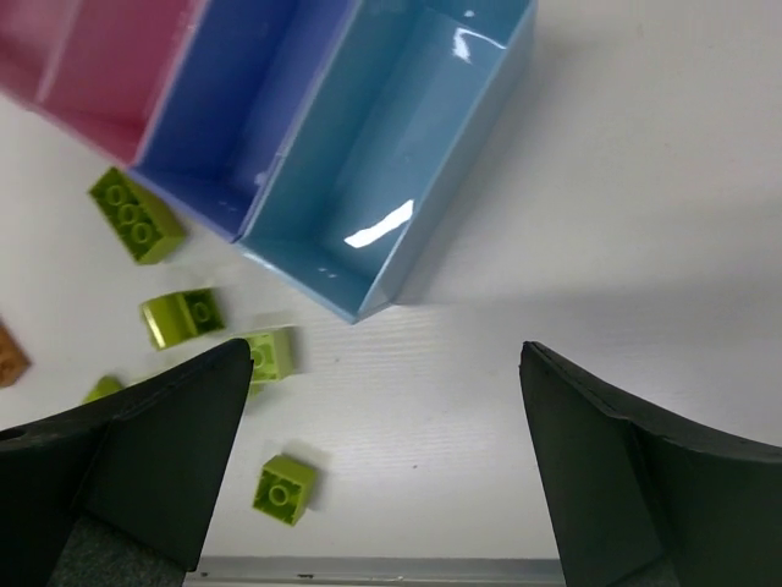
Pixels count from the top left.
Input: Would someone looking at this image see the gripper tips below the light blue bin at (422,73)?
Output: Yes.
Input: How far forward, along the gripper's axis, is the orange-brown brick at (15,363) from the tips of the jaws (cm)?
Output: 11.1 centimetres more.
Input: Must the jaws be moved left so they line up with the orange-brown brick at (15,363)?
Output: Yes
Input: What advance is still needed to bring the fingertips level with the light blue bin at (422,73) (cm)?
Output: 19.7 centimetres.
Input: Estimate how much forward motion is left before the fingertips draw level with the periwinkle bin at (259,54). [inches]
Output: 8.4 inches or so.
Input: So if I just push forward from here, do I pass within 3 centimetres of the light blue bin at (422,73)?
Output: Yes
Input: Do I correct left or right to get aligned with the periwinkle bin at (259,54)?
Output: Should be left.
